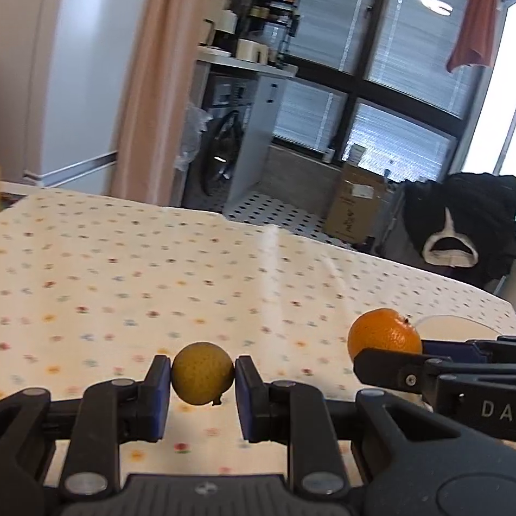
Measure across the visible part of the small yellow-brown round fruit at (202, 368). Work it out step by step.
True size ≈ 2.4 cm
Edge pixels: (202, 342), (202, 404)
Size in pixels = 404 − 342 = 62 px
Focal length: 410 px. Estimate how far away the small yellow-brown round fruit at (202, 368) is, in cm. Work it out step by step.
Distance = focal length × true size ÷ size in pixels = 410 × 2.4 ÷ 62 = 15.9 cm
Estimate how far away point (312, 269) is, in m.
0.425
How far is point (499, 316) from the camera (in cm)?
45.2
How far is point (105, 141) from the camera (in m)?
1.050
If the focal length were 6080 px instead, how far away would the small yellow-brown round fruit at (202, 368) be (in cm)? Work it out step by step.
Distance = focal length × true size ÷ size in pixels = 6080 × 2.4 ÷ 62 = 235.4 cm
